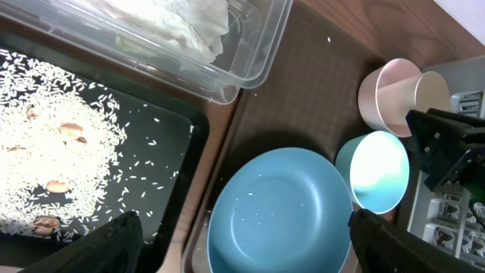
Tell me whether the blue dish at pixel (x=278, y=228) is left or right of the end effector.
right
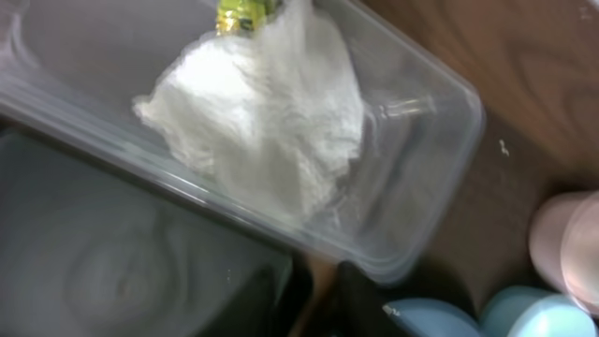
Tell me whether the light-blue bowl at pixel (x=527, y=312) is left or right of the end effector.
right
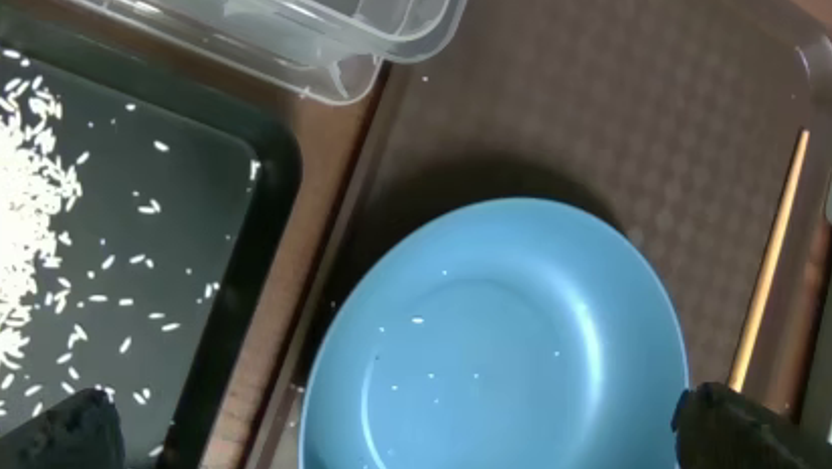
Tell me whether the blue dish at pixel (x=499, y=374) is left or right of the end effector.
right
